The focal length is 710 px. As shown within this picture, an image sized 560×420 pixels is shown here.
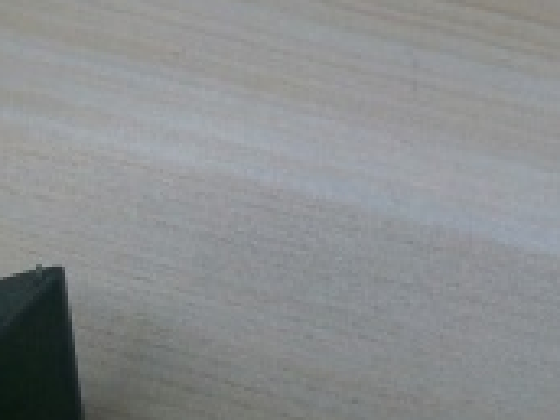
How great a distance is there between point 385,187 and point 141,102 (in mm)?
47

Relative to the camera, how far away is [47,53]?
0.452 ft

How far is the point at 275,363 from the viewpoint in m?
0.104

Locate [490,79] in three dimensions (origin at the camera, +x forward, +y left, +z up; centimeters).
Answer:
(12.8, -3.9, 2.4)

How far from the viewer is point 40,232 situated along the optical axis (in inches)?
4.66

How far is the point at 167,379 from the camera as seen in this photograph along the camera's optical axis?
10.4cm

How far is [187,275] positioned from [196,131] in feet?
0.090

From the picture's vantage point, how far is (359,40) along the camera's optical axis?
0.441 ft

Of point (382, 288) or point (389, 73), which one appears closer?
point (382, 288)

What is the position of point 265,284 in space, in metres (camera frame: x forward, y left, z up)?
(0.110, 0.002, -0.012)

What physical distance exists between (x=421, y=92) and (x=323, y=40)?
2.2 cm

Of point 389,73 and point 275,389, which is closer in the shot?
point 275,389

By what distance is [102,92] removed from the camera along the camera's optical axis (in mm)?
132

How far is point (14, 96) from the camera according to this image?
13.3 centimetres

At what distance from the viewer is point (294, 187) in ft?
0.390

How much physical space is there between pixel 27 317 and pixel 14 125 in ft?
0.203

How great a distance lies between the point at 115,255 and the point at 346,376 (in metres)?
0.042

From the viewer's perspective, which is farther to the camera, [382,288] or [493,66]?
[493,66]

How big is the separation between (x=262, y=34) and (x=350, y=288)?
0.180ft

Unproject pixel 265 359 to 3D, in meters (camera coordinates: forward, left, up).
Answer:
(0.104, 0.002, -0.022)

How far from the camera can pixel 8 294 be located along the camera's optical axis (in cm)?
7.9
